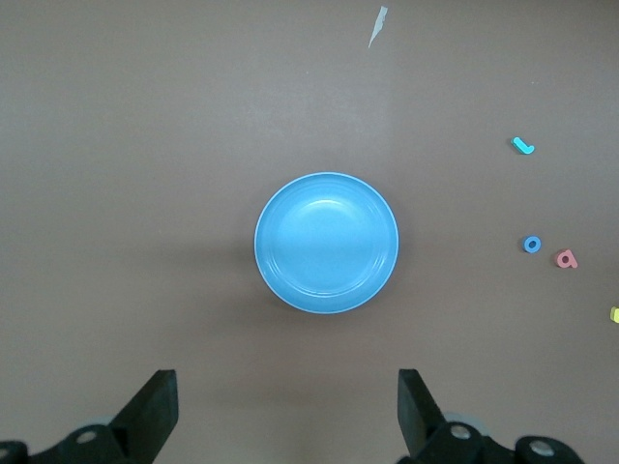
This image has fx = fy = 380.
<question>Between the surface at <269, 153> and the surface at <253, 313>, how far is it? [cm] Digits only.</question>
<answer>23.2</answer>
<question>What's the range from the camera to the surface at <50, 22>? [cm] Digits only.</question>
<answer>47.5</answer>
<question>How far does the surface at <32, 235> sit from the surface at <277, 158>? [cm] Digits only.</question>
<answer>35.8</answer>
